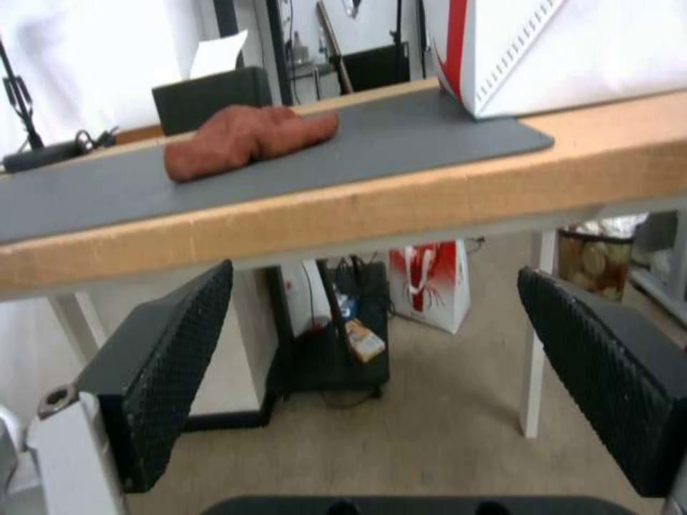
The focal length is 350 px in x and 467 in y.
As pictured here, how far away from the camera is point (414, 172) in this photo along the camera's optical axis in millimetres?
202

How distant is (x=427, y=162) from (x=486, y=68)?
0.101 meters

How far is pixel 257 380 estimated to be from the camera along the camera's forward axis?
1.131 metres

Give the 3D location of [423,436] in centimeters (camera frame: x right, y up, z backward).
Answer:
(22.9, -38.4, -100.1)

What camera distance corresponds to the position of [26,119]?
74.9 centimetres

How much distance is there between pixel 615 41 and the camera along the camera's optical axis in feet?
0.813

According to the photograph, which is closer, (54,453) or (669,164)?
(54,453)

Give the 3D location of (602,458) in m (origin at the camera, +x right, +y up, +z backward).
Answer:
(0.643, -0.373, -0.861)

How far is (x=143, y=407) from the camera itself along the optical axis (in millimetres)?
71

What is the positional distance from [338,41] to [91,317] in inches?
91.23

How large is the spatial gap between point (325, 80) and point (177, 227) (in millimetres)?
2262

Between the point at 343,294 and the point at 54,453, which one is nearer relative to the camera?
the point at 54,453

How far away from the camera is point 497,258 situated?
1.575 meters

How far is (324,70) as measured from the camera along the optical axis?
216.0 cm

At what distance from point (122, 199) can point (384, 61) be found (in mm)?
2685

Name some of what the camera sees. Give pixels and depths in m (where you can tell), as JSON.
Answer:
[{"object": "towel", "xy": [243, 138], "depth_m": 0.297}, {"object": "mat", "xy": [400, 136]}, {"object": "table", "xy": [430, 202], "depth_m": 0.192}, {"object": "takeout bag", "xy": [593, 50], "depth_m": 0.251}]

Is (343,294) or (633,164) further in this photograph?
(343,294)

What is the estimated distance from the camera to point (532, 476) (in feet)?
2.831
